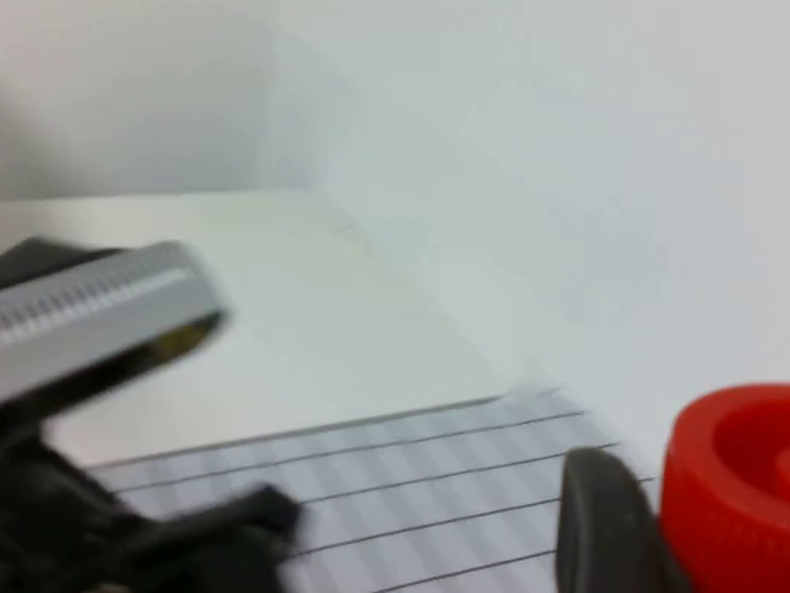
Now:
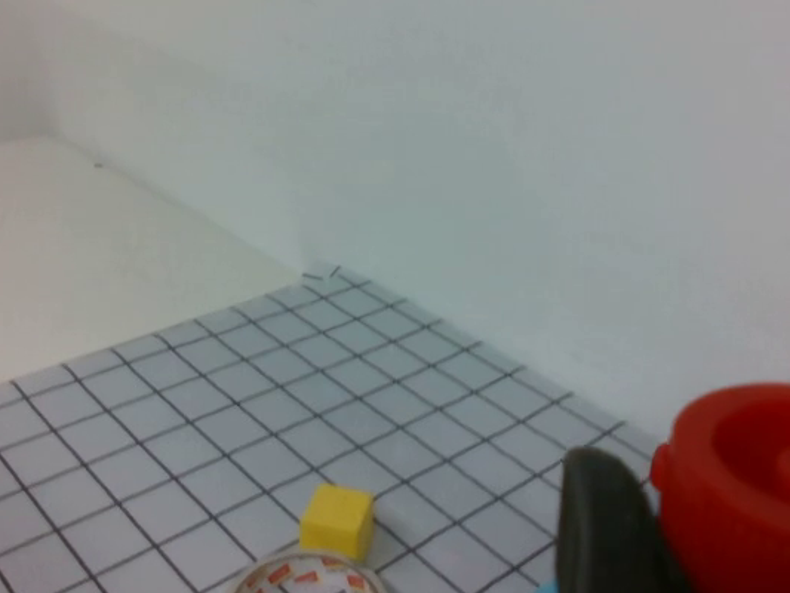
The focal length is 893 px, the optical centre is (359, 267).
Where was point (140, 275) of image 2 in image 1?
[350, 354]
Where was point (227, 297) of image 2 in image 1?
[429, 399]
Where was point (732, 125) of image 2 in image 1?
out of view
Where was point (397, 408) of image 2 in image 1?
hidden
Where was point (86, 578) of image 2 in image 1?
out of view
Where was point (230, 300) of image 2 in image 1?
[431, 403]
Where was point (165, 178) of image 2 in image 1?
[399, 256]
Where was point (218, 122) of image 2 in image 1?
[461, 215]
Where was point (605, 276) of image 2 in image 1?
out of view
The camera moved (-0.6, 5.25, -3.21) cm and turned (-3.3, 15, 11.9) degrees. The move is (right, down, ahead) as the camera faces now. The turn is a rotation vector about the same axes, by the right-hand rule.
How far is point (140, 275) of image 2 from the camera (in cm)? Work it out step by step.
Same point in image 1: (350, 354)
Lens distortion: small
With the camera's turn undone = (350, 354) rotated by (3.3, -15, -11.9) degrees = (126, 329)
Parallax in y = 329 - 275 = 54 px
Pixels from centre = 329 - 267 = 62 px
Depth = (focal length * move down - pixels from centre * move ahead) / parallax = (893 * 5.25 - 62 * (-3.21)) / 54 = (4688.25 - (-199.02)) / 54 = 4887.27 / 54 = 90.5 cm
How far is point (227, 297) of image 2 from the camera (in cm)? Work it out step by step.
Same point in image 1: (429, 399)
Lens distortion: small
With the camera's turn undone = (429, 399) rotated by (3.3, -15, -11.9) degrees = (216, 355)
Parallax in y = 355 - 297 = 58 px
Pixels from centre = 355 - 267 = 88 px
Depth = (focal length * move down - pixels from centre * move ahead) / parallax = (893 * 5.25 - 88 * (-3.21)) / 58 = (4688.25 - (-282.48)) / 58 = 4970.73 / 58 = 85.7 cm
